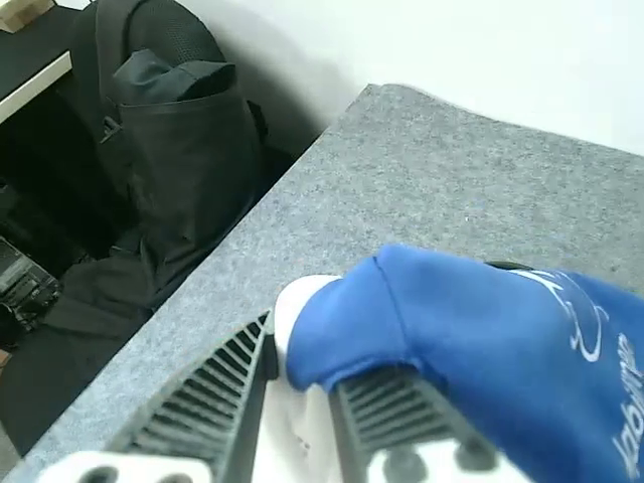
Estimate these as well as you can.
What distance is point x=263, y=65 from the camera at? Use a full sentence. The estimated depth of point x=263, y=65 from the camera is 25.1 inches.
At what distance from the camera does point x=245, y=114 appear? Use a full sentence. The distance between the lens and point x=245, y=114 is 19.7 inches.
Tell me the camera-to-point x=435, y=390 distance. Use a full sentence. From the lens, point x=435, y=390 is about 3.7 inches away.
